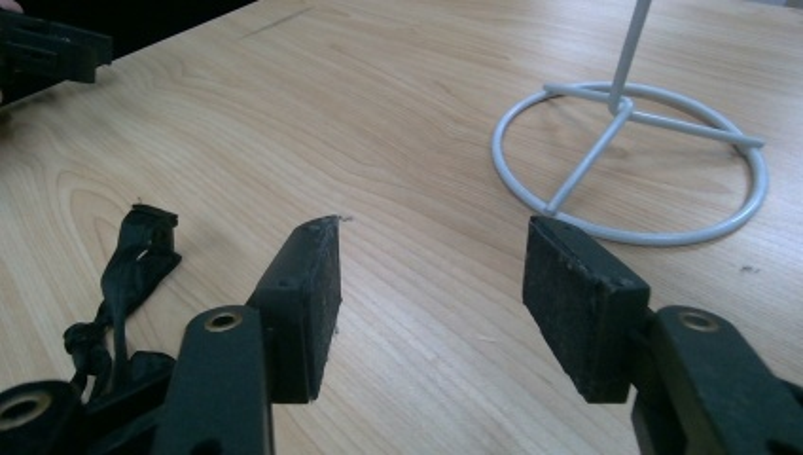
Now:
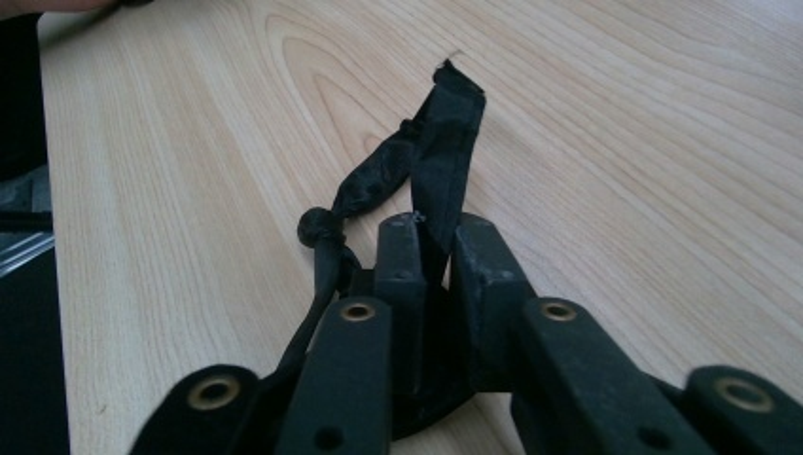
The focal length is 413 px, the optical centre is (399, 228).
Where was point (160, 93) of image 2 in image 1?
out of view
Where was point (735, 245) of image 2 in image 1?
[360, 296]
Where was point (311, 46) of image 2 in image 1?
[95, 195]
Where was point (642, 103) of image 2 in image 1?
[324, 210]
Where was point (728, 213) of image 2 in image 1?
[360, 276]
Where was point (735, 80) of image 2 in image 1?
[379, 188]
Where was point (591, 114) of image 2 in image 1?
[291, 223]
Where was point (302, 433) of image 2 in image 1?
on the gripper
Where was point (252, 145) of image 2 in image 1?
[31, 285]
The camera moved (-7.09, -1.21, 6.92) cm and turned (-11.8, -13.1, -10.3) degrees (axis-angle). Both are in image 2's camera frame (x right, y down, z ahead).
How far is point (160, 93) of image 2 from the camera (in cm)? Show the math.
In image 1: out of view, so can't triangulate
Depth by eye ≈ 20.5 cm
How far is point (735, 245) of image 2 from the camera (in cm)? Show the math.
In image 1: (360, 296)
Lens distortion: small
With the camera's turn undone = (360, 296) rotated by (11.8, 13.1, 10.3) degrees = (451, 211)
Parallax in x = 451 - 735 = -284 px
Pixels from centre = 451 - 399 = 52 px
Depth = (focal length × move right - pixels from centre × move ahead) / parallax = (413 × (-7.09) - 52 × 6.92) / (-284) = (-2928.17 - 359.84) / (-284) = -3288.01 / (-284) = 11.6 cm
